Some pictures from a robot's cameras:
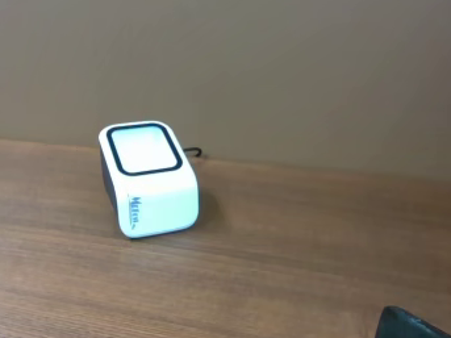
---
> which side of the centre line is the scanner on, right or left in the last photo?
left
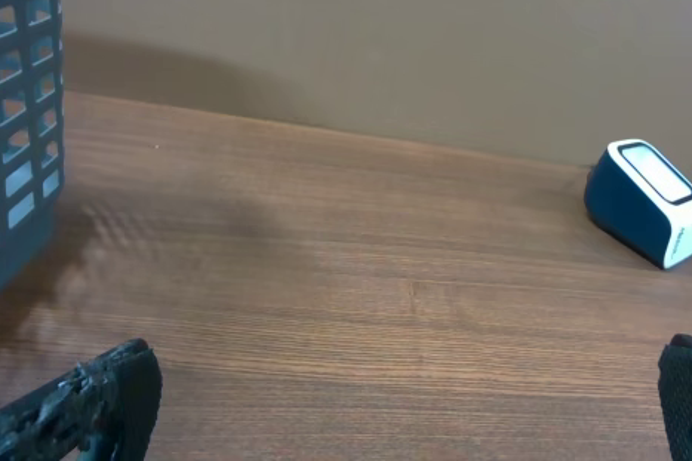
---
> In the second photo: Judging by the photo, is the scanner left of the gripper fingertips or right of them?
right
